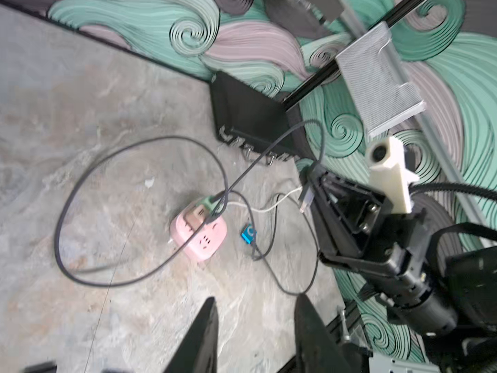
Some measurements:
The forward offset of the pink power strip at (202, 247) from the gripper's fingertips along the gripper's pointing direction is 27.2 cm.
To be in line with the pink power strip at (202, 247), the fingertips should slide 10.3 cm to the left.
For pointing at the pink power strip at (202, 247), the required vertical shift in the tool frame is down.
